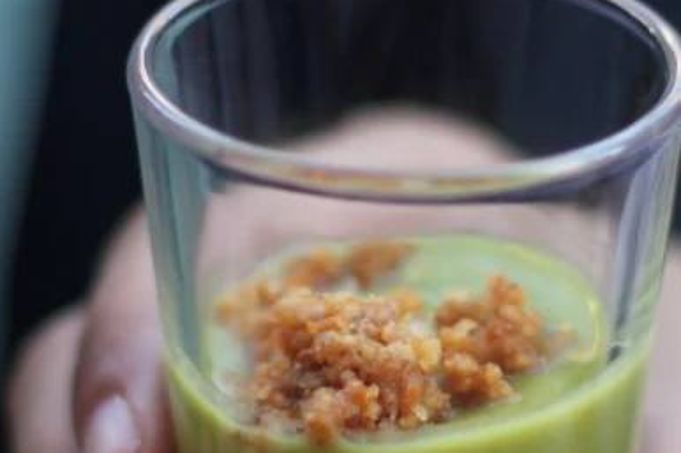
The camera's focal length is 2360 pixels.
<question>How much does the orange crumb topping near 376,346 measure along its longest side? Round it. Tell me briefly.</question>
<answer>Tip to tip, the orange crumb topping near 376,346 measures about 3 centimetres.</answer>
<question>Looking at this photo, what's the depth of the orange crumb topping near 376,346? Round it. Tell me briefly.</question>
<answer>The distance from the camera to the orange crumb topping near 376,346 is 23 centimetres.</answer>
